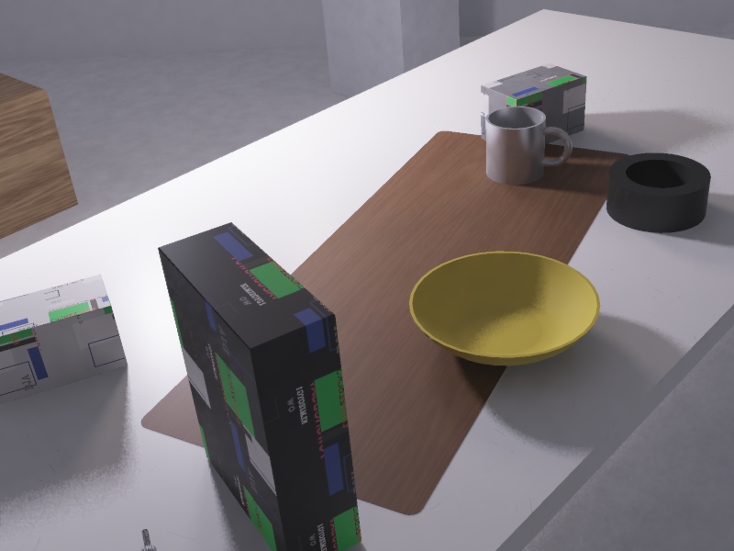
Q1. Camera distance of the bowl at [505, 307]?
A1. 36.4 inches

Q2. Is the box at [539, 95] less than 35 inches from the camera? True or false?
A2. false

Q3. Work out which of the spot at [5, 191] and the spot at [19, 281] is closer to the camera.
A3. the spot at [19, 281]

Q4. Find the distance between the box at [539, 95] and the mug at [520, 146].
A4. 4.7 inches

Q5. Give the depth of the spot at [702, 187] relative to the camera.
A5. 40.1 inches

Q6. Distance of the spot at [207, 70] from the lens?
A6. 150.9 inches

